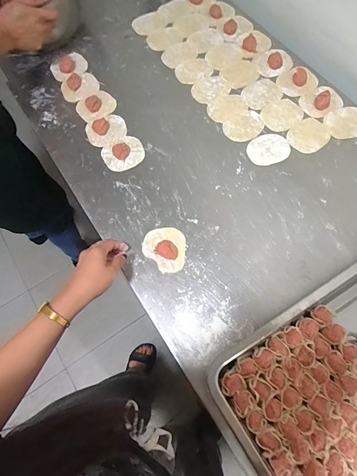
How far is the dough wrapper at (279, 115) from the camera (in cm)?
64.6
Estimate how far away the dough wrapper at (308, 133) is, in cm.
62.0
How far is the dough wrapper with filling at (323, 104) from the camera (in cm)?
64.1
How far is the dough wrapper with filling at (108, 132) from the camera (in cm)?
65.0
